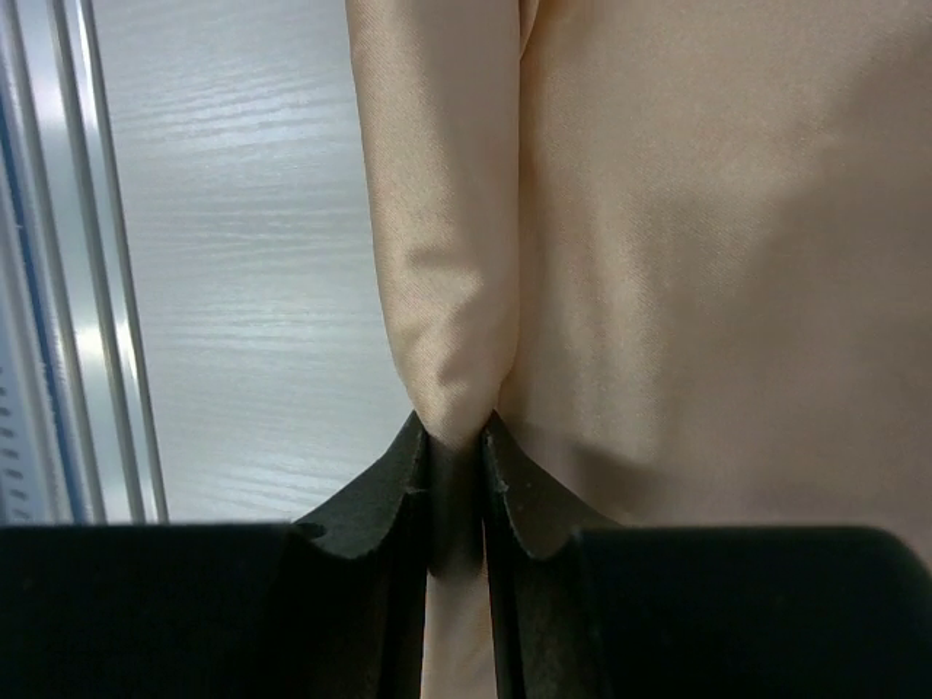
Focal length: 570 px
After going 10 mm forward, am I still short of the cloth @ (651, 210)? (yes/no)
yes
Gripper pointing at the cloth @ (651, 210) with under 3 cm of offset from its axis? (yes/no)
no
